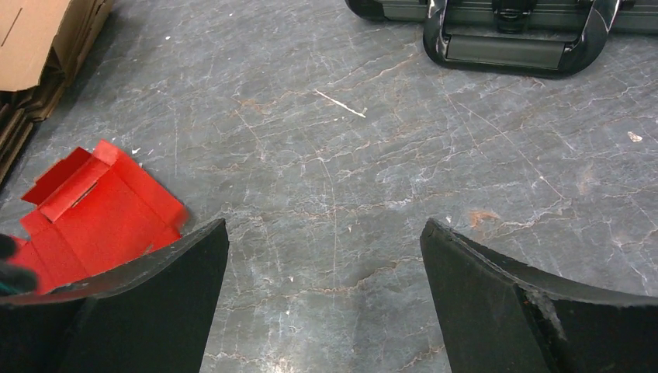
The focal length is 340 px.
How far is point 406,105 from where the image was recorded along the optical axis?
303 millimetres

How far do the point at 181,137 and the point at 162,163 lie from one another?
0.034 metres

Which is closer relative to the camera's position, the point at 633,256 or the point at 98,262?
the point at 633,256

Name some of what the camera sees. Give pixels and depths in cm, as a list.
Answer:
- red sheet (93,210): 33.8 cm

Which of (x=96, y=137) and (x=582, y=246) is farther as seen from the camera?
(x=96, y=137)

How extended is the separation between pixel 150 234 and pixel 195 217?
0.152ft

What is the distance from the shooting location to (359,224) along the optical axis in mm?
257

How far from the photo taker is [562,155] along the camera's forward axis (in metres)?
0.244

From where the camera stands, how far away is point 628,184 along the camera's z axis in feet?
0.730

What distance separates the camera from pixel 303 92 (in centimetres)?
34.5

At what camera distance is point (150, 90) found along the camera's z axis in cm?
42.0

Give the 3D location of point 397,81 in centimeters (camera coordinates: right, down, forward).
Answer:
(6.7, -10.1, 31.9)

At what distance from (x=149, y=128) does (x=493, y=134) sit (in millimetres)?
355

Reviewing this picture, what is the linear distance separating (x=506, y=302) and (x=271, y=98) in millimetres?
317

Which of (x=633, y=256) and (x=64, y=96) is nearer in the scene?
(x=633, y=256)

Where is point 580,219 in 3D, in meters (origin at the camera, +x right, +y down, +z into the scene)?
(0.167, 0.021, 0.219)

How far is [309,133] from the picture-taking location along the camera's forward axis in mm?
315

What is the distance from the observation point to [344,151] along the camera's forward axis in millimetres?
295
